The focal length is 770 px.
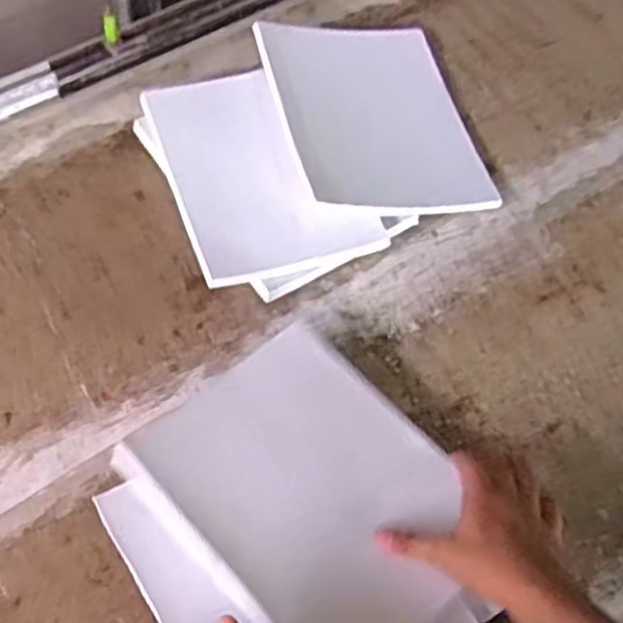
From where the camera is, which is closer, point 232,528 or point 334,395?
point 232,528

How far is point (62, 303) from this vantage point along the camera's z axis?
2.505ft

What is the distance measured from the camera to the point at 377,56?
0.939 meters

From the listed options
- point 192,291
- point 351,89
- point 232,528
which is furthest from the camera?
point 351,89

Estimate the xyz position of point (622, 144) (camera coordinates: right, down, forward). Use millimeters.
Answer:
(335, -179, 936)

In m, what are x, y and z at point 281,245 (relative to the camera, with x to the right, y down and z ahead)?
(-0.033, -0.065, 0.794)

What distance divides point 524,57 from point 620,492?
537 mm

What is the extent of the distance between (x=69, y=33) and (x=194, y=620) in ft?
3.306

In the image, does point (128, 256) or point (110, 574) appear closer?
point (110, 574)

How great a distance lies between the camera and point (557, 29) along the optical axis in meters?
1.023

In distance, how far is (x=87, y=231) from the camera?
810 millimetres

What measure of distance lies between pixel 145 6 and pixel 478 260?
76.8 cm

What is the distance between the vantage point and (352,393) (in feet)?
2.291

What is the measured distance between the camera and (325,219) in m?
0.809

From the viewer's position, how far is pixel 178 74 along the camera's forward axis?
3.056ft

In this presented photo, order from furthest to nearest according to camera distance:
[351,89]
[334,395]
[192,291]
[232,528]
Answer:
[351,89]
[192,291]
[334,395]
[232,528]

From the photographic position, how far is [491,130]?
934 mm

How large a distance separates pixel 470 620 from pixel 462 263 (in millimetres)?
369

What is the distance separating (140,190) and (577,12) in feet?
1.897

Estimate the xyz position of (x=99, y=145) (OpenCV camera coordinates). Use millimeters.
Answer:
(-240, -186, 870)

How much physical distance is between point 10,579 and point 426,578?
353 mm

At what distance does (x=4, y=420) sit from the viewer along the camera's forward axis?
2.263 ft
